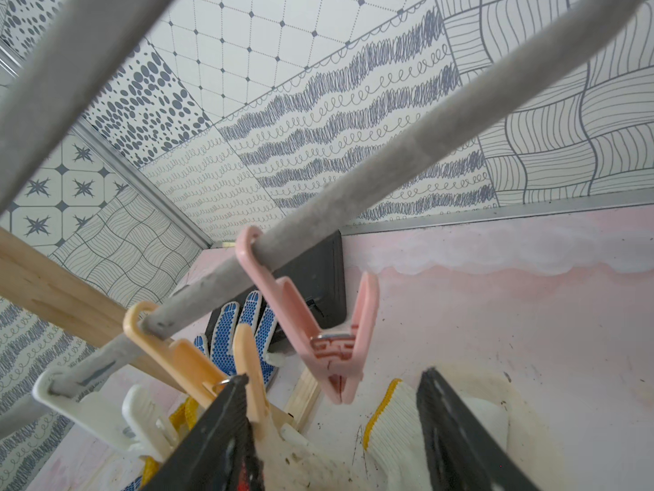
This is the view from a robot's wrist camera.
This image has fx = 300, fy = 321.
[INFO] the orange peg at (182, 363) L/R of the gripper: Left
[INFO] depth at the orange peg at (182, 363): 12.3 centimeters
